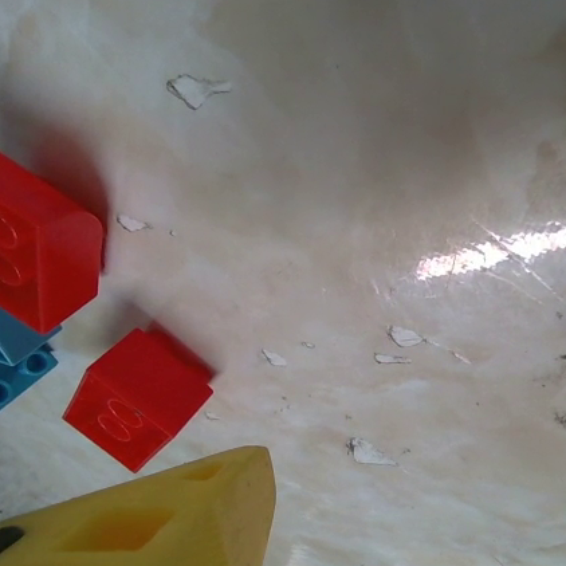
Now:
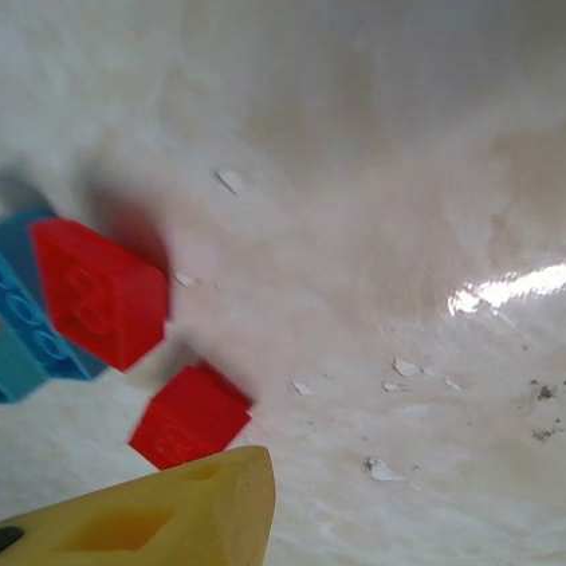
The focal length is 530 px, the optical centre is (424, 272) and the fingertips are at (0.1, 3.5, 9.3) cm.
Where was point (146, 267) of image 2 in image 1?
[78, 212]
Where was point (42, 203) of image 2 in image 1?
out of view
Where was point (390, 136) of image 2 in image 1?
[409, 30]
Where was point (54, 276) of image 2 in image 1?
out of view
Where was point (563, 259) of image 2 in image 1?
out of view
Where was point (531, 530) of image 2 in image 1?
[537, 521]
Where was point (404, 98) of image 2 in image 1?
out of view
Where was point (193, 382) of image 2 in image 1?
[143, 349]
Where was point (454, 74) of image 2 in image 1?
out of view
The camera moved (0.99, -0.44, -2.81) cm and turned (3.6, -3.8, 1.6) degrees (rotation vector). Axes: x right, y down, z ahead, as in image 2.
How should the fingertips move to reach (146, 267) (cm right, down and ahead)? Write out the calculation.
Same point in image 1: (78, 212)
Lens distortion: small
Without the rotation = (78, 212) rotated by (-3.6, 3.8, -1.6) degrees = (127, 256)
Disparity in x = 127 - 146 = -19 px
Pixels from centre = 127 - 424 = -297 px
Depth = (focal length * move right - pixels from centre * move ahead) / disparity = (530 * 0.99 - (-297) * (-2.81)) / (-19) = (524.7 - 834.57) / (-19) = -309.87 / (-19) = 16.3 cm
Right of the camera = (x - centre x) * depth / focal length = (146 - 424) * 16.3 / 530 = -8.5 cm
Down from the camera = (y - centre y) * depth / focal length = (267 - 272) * 16.3 / 530 = -0.2 cm
From the fingertips = (right, down, depth) - fingertips = (-8.5, -0.2, 16.3) - (0.1, 3.5, 9.3) = (-8.6, -3.7, 7.0) cm
If I closed now, would that point be between the fingertips? no
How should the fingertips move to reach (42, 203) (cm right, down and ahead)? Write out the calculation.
Same point in image 1: out of view, so can't triangulate
Estimated depth ≈ 18.7 cm
Right of the camera ≈ -13.7 cm
Down from the camera ≈ -2.5 cm
From the fingertips = (right, down, depth) - fingertips = (-13.7, -2.5, 18.7) - (0.1, 3.5, 9.3) = (-13.8, -6.0, 9.4) cm
If I closed now, would that point be between the fingertips? no
